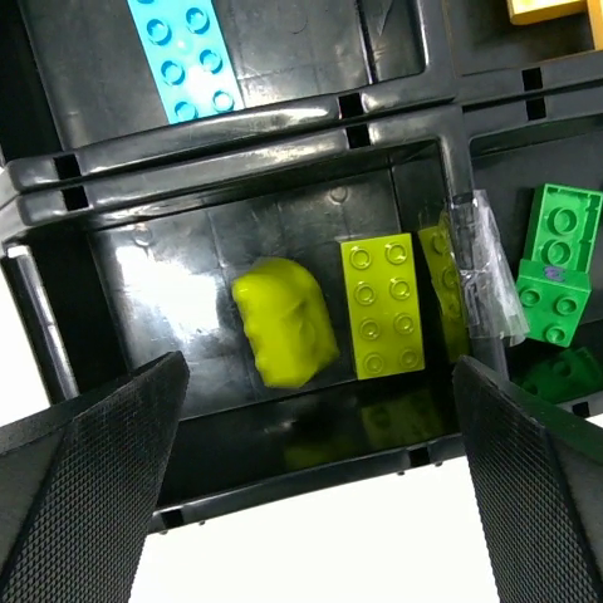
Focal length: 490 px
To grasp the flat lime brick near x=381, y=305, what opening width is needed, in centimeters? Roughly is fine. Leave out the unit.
3
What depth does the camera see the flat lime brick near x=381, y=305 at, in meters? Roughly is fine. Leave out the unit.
0.22
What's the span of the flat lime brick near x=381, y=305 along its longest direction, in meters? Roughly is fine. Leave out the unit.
0.06
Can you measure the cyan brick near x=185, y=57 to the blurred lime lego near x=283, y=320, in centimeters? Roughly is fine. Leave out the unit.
12
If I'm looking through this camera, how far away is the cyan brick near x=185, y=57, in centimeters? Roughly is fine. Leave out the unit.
20
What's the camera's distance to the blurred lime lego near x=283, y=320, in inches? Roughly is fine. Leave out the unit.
8
